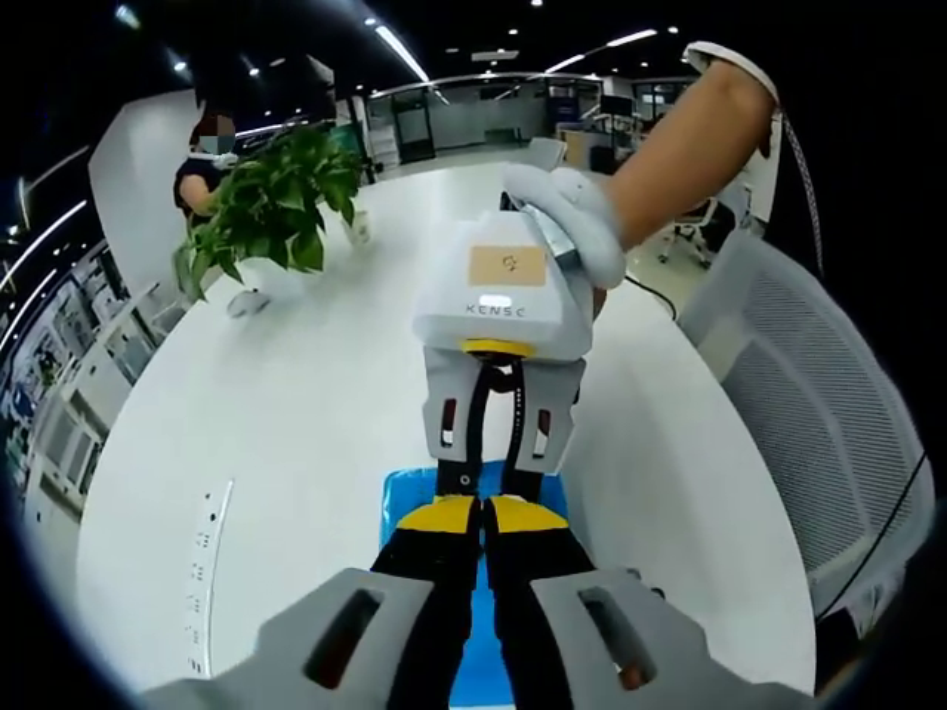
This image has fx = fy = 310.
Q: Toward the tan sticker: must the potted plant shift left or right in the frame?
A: Right
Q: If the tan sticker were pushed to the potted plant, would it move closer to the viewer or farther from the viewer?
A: Farther
